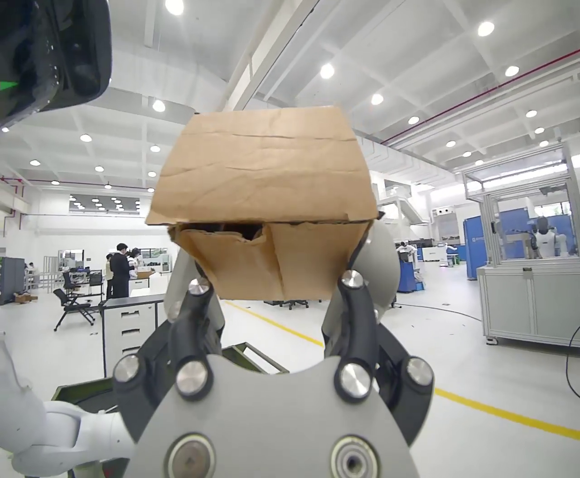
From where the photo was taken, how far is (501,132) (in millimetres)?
5313

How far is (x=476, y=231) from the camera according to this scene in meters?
4.358

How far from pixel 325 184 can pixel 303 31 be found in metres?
4.211

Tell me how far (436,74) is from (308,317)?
531.5cm

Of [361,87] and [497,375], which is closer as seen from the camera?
[497,375]

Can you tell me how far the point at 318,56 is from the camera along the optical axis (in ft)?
11.670

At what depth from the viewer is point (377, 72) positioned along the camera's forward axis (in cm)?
388.7

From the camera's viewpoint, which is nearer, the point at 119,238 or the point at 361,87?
the point at 361,87

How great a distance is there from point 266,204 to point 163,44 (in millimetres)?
4880

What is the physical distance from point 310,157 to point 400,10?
14.732ft

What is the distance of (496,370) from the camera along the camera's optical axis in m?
1.738

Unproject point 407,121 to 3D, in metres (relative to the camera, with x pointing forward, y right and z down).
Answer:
(5.594, 3.594, -3.055)

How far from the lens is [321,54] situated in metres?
3.527

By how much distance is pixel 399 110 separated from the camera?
503.4 centimetres

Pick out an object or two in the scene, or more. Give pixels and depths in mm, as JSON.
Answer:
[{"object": "carton", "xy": [263, 181], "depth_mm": 78}]

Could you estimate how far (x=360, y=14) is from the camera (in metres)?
2.829

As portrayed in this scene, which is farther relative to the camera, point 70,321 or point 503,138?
point 503,138

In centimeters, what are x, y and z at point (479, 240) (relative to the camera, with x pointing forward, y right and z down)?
(429.6, 437.7, 14.7)
